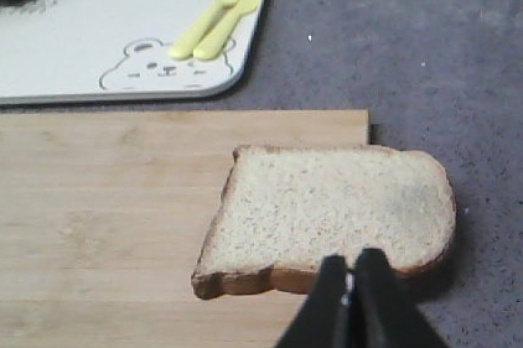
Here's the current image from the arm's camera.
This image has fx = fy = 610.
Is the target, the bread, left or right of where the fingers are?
left
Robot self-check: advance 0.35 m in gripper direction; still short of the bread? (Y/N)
N
